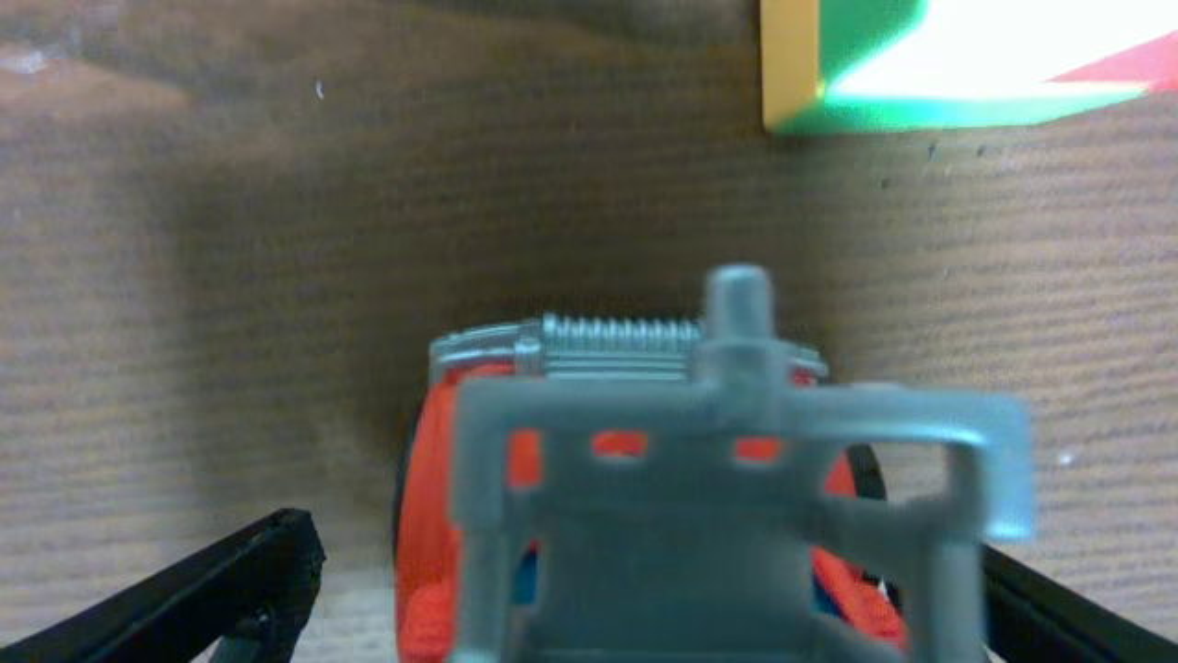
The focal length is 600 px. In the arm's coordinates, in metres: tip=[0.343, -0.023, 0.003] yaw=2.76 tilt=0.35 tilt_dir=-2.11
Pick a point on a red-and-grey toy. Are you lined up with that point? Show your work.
Red-and-grey toy: at (427, 535)
Where the gripper would land: (586, 544)
Gap right in the image ~ -0.023 m
Gap up in the image ~ 0.007 m
Image right, in the arm's axes = (cos(yaw), sin(yaw)) = (cos(2.76), sin(2.76)) = (-0.928, 0.372)
Image up, in the arm's axes = (-sin(yaw), cos(yaw)) = (-0.372, -0.928)
Move = gap right * image right + gap up * image up = -0.023 * (-0.928, 0.372) + 0.007 * (-0.372, -0.928) = (0.019, -0.015) m
Goal = tip + move = (0.343, -0.023) + (0.019, -0.015) = (0.362, -0.038) m
Distance to move = sqrt(0.019**2 + (-0.015)**2) = 0.024 m
Lined up (within 0.02 m)? 0.024 >= 0.02, so no
